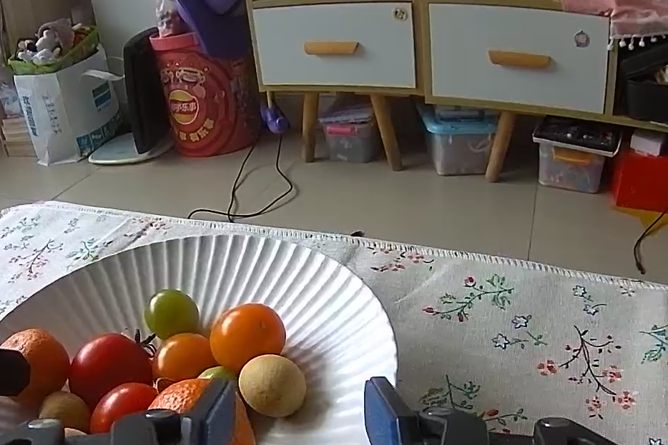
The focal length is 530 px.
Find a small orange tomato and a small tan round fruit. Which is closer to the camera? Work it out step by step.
Small orange tomato: pixel (186, 353), depth ~ 23.2 cm
Small tan round fruit: pixel (273, 385), depth ~ 20.0 cm
Depths: 20.0 < 23.2
Answer: small tan round fruit
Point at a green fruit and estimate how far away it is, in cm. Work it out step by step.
Location: (169, 314)
Opposite edges: (144, 319), (197, 306)
Size in pixels = sqrt((197 - 144)**2 + (319 - 306)**2) = 55 px
Real size ~ 2.7 cm
Distance from the camera = focal length * real size / size in pixels = 530 * 2.7 / 55 = 26.0 cm
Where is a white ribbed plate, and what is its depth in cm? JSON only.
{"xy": [340, 336], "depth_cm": 22.8}
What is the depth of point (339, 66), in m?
1.07
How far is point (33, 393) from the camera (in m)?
0.21
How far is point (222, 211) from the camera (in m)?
1.13
